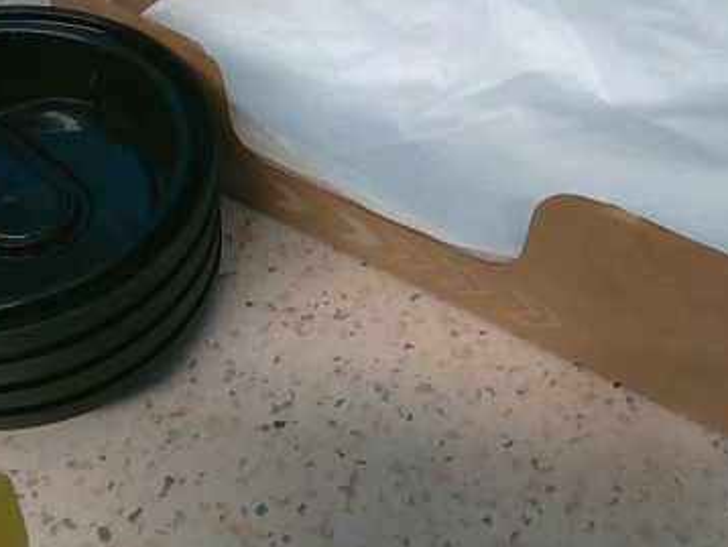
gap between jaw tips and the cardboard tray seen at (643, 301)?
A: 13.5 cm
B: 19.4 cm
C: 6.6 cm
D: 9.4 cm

D: 9.4 cm

